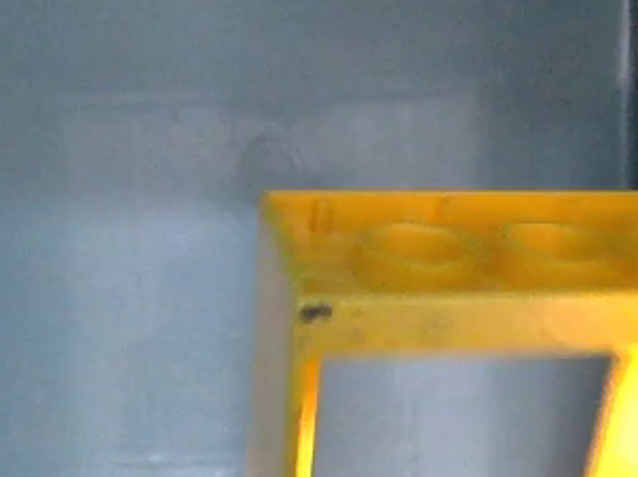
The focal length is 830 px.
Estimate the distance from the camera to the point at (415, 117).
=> 153 mm
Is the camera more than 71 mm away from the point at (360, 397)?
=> yep
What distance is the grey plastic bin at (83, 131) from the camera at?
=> 148 mm
